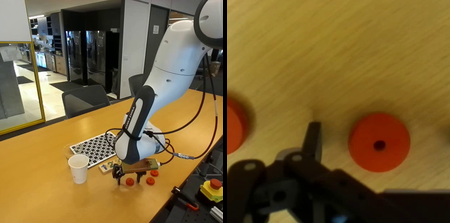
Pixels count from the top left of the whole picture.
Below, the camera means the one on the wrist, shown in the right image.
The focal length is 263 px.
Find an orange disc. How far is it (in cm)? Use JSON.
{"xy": [380, 130], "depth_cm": 15.2}
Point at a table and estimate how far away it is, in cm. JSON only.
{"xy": [417, 37], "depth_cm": 14.8}
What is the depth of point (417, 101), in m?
0.16
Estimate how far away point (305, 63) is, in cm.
15.1
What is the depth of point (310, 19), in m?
0.14
